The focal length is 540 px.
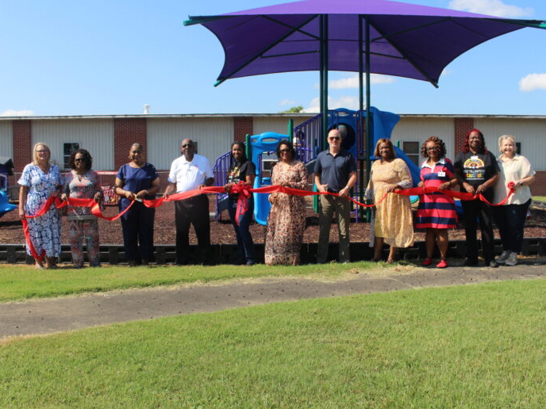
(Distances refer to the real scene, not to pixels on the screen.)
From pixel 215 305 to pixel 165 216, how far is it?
8346 millimetres

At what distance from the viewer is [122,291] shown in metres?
6.23

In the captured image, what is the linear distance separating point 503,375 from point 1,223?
13571 millimetres

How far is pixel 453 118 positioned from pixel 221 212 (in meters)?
21.5

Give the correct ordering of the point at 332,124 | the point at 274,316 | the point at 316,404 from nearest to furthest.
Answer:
the point at 316,404 < the point at 274,316 < the point at 332,124

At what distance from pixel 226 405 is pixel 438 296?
323 centimetres

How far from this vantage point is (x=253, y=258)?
788 cm

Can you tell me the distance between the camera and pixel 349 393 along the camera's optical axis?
324cm

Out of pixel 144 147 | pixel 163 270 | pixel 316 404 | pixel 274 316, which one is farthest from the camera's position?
pixel 144 147

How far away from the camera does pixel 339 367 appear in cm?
361

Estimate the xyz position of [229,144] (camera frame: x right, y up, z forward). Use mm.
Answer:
(-2379, 3296, 29819)

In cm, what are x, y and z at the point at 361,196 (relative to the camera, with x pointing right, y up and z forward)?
(188, 18, 1158)

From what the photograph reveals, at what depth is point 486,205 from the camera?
7.61m

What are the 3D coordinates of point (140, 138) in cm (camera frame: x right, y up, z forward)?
(-725, 364, 2972)

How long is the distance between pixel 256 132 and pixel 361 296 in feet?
80.3

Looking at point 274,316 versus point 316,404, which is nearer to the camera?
point 316,404

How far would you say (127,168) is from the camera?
7856 mm

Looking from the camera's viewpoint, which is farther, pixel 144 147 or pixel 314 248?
pixel 144 147

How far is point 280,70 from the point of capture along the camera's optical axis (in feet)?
45.7

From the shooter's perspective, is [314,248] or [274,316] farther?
[314,248]

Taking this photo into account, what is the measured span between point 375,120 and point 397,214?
447 centimetres

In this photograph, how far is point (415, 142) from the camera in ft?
99.7

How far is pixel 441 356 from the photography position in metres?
3.82
